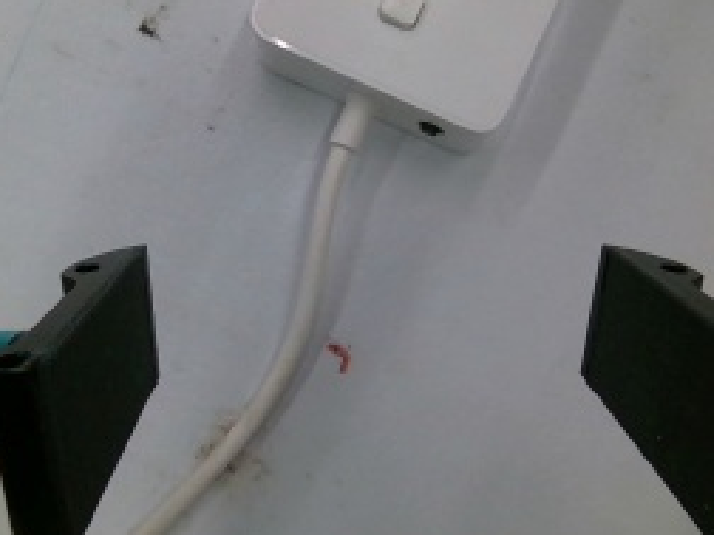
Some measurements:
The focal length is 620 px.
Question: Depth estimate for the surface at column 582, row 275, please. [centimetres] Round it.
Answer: 22

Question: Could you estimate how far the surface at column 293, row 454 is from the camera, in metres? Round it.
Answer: 0.22

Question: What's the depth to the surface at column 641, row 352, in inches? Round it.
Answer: 4

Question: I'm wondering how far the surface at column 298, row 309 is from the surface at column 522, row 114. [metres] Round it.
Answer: 0.11

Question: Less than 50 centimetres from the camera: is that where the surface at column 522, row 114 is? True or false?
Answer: true

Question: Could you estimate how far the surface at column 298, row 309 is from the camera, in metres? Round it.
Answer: 0.22

